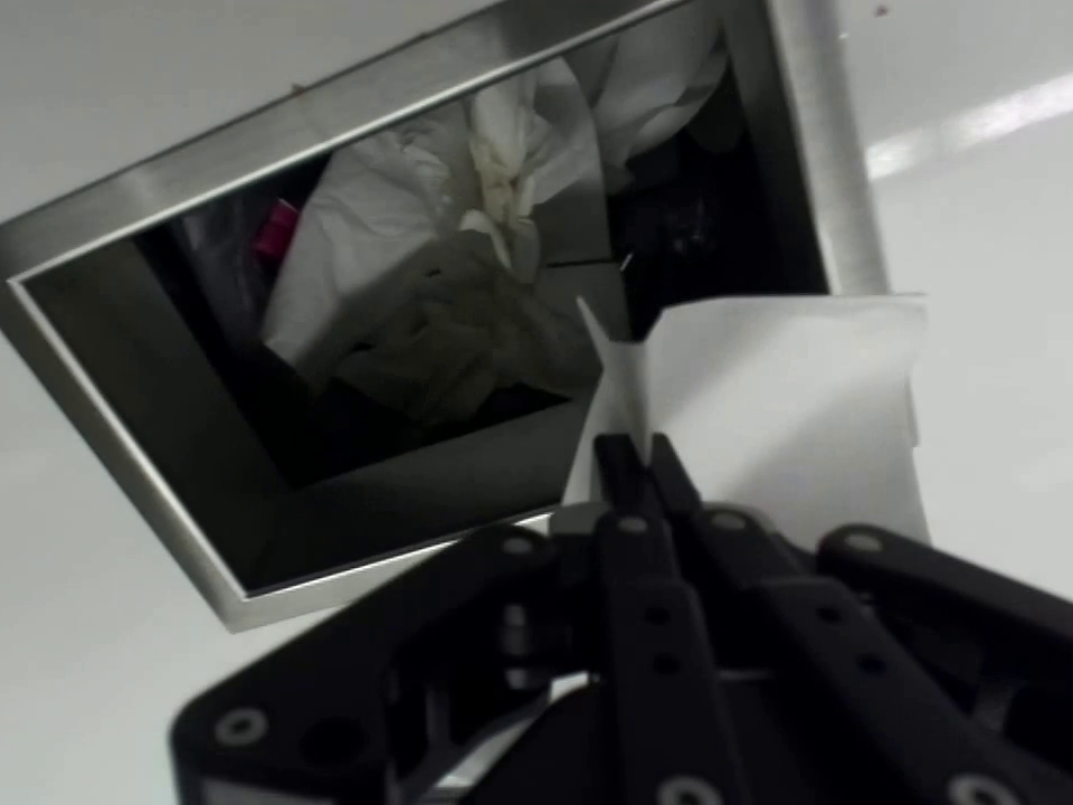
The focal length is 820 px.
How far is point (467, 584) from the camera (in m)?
0.110
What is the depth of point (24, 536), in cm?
34.4
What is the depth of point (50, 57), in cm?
24.2
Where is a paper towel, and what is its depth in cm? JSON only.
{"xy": [788, 413], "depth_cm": 16.5}
